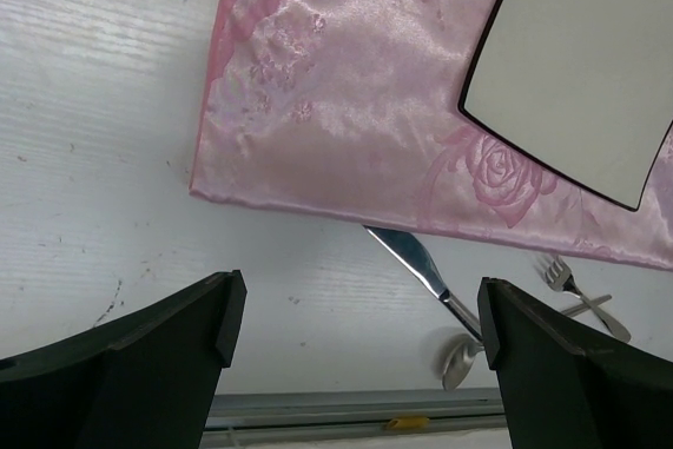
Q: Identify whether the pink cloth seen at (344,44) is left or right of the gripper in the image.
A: left
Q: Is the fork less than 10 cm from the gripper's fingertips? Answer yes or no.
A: no
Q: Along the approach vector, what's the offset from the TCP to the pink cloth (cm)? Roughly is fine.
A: 20 cm
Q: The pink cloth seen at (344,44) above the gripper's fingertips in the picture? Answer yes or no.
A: yes
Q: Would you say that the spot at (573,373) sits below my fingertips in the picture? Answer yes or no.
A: yes
